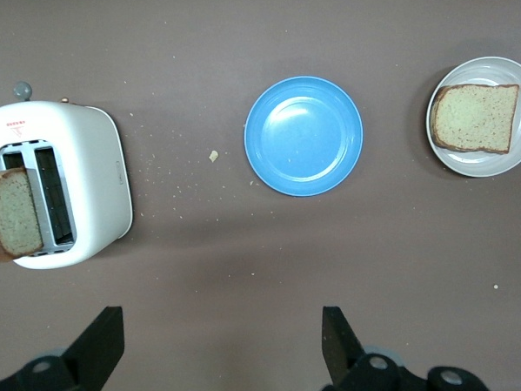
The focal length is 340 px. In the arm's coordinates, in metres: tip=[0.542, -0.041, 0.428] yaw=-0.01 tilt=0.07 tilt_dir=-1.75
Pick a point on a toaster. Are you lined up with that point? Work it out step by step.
Toaster: at (65, 143)
Going straight down, the gripper lands at: (242, 181)
Gap right in the image ≈ -0.221 m
Gap up in the image ≈ 0.079 m
Image right, in the arm's axes = (cos(yaw), sin(yaw)) = (cos(-0.01), sin(-0.01)) = (1.000, -0.010)
Image up, in the arm's axes = (-sin(yaw), cos(yaw)) = (0.010, 1.000)
Move = gap right × image right + gap up × image up = -0.221 × (1.000, -0.010) + 0.079 × (0.010, 1.000) = (-0.220, 0.081) m
Goal = tip + move = (0.542, -0.041) + (-0.220, 0.081) = (0.322, 0.040) m
Length of the move = √((-0.220)² + 0.081²) = 0.234 m
Lined up (within 0.02 m)? 0.234 ≥ 0.02, so no
